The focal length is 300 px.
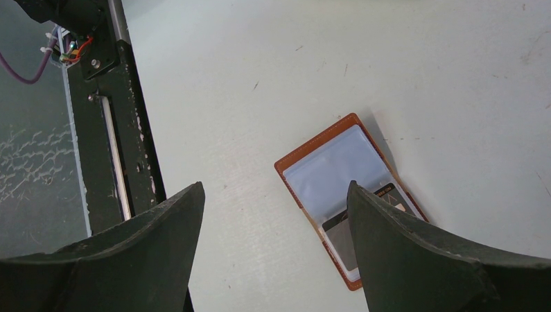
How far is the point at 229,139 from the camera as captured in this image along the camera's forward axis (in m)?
0.39

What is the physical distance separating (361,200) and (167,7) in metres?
0.47

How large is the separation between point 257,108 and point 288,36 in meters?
0.10

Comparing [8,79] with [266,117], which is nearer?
[266,117]

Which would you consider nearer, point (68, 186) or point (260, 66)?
point (260, 66)

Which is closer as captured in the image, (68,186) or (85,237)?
(85,237)

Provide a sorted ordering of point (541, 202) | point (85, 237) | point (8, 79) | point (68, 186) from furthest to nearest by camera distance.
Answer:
point (8, 79), point (68, 186), point (85, 237), point (541, 202)

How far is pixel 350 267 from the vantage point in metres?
0.30

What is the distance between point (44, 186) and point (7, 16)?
0.39 meters

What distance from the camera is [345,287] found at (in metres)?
0.31

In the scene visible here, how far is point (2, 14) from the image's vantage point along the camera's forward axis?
60.5 centimetres

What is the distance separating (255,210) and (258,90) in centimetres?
15.1

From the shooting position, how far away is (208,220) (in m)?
0.38

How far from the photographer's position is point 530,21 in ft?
0.97

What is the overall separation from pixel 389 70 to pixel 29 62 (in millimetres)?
626

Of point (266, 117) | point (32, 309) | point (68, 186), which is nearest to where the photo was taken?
point (32, 309)

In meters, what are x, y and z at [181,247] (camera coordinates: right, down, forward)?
(-0.036, 0.035, 0.114)

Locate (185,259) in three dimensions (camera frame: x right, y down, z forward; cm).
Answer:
(-3.6, 4.2, 12.0)

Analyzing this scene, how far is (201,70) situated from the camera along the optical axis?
0.42m

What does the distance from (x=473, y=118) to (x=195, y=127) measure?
0.33 meters

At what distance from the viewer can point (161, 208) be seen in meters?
0.11

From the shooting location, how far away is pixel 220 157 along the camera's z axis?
385mm

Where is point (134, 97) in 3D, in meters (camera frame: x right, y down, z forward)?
(-0.213, -0.088, 0.449)
